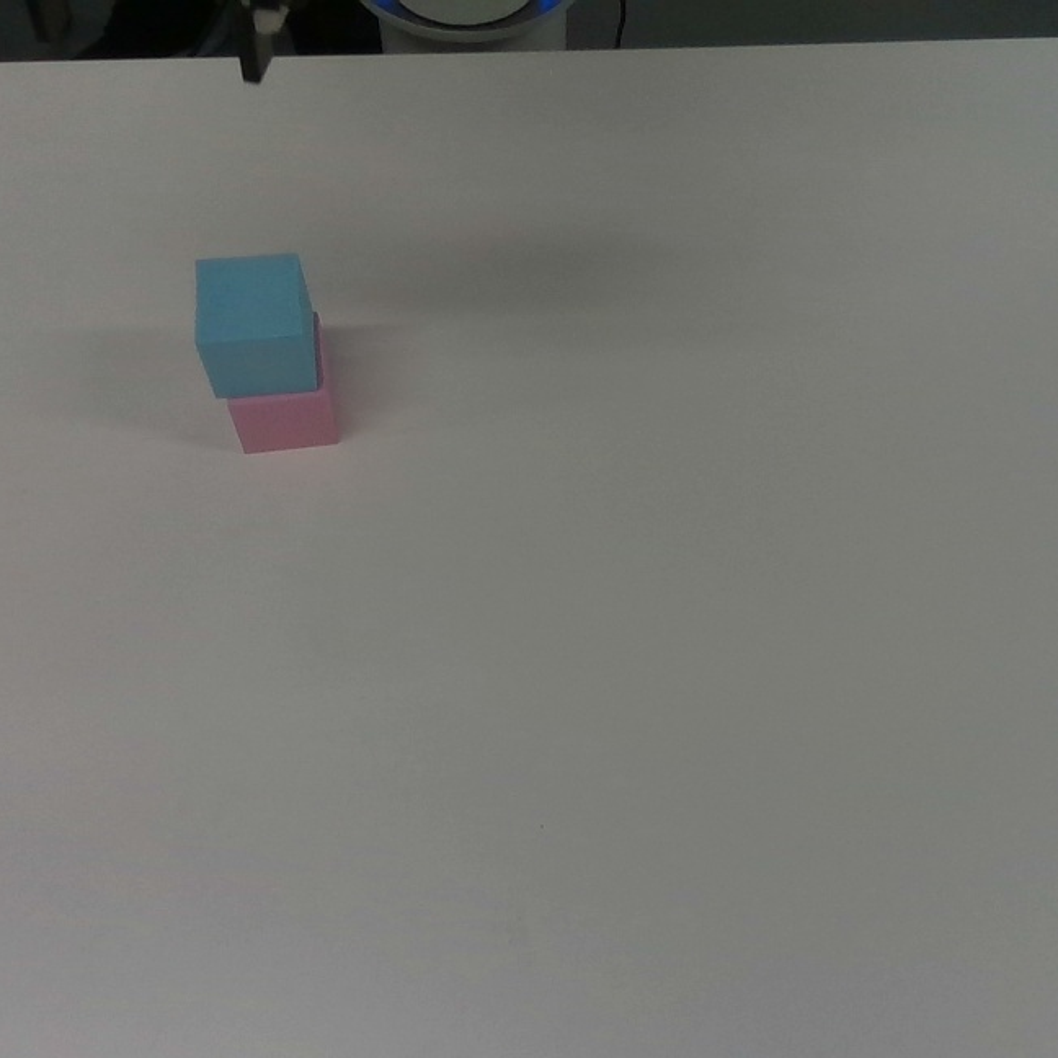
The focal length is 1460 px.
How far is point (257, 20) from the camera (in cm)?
59.9
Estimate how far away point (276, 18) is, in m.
0.609
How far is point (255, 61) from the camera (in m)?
0.617
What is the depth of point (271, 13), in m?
0.605
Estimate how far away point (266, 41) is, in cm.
60.7
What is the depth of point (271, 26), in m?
0.605
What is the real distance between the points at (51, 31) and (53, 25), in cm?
0.3
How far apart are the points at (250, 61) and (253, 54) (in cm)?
0.3
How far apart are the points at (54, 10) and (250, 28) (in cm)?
9.3
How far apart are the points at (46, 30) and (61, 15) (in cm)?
1.5
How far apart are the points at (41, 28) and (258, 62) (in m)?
0.094
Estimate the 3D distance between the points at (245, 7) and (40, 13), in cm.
9.6
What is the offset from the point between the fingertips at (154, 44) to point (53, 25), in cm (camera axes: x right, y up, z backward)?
-4.2, 0.7, 0.4
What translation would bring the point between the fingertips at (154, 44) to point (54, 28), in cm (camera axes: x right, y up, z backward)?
-4.3, 0.7, 0.1
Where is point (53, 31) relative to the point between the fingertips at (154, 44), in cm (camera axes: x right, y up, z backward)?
-4.3, 0.5, 0.3
